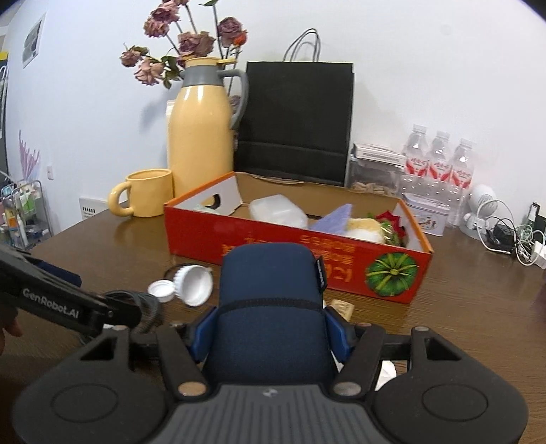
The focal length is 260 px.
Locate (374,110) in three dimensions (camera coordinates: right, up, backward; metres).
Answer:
(0.249, 0.283, -0.581)

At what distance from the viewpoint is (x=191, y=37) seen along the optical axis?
1.470ft

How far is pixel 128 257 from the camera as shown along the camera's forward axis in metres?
0.33

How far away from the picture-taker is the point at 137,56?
1.801ft

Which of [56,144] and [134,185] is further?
[56,144]

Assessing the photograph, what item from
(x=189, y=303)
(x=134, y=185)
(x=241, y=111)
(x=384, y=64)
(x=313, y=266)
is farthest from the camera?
(x=384, y=64)

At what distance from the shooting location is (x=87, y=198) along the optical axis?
42.09 inches

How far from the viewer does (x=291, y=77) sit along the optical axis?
527 mm

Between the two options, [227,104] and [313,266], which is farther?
[227,104]

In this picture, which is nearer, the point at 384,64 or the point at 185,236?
the point at 185,236

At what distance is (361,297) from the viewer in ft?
0.94

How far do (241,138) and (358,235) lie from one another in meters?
0.41

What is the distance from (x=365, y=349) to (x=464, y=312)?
11.66 inches

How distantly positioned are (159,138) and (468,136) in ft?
3.06

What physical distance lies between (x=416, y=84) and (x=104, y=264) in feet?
2.42

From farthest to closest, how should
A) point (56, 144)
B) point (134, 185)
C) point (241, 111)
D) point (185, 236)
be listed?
point (56, 144), point (241, 111), point (134, 185), point (185, 236)

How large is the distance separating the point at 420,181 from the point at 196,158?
49.9cm

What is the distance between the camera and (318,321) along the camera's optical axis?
0.11m

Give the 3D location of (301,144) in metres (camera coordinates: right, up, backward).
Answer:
(0.063, 0.172, -0.565)

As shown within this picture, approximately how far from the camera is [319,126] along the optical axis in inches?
21.10

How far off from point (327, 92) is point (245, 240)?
15.31 inches

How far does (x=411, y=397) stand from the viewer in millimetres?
45

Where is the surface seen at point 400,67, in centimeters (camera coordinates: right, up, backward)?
(31.3, 39.1, -51.7)
